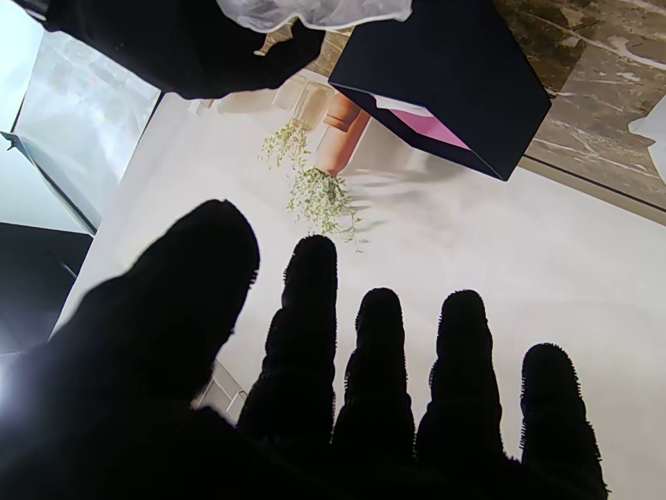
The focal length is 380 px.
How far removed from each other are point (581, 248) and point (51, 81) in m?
2.568

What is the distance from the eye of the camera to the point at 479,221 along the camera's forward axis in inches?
23.08

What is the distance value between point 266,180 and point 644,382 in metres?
0.735

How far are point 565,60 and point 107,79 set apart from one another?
2.088m

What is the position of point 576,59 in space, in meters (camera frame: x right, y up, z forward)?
(0.159, 0.124, 0.238)

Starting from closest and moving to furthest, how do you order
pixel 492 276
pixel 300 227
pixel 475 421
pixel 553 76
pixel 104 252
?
1. pixel 475 421
2. pixel 553 76
3. pixel 492 276
4. pixel 300 227
5. pixel 104 252

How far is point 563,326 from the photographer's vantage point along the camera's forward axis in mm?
503

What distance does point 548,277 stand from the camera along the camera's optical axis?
1.716 ft

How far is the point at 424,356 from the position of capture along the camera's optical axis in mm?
602

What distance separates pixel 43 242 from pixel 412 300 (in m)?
3.083

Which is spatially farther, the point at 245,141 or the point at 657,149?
the point at 245,141

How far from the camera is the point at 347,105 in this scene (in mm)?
737

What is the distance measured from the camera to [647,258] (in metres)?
0.463

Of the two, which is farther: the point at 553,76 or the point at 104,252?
the point at 104,252

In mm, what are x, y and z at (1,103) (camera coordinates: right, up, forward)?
(-1719, 755, 2050)

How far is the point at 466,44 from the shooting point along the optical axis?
23.3 centimetres

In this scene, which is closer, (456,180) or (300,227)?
(456,180)

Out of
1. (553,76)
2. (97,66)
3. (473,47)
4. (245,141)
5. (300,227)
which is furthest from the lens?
(97,66)

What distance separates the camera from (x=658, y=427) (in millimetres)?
426

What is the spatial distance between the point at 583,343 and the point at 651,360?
7.5 cm

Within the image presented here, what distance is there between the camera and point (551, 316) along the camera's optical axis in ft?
1.685

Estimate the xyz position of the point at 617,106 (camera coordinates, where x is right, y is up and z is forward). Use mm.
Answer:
(205, 103, 262)

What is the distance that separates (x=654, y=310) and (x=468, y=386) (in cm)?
50.6
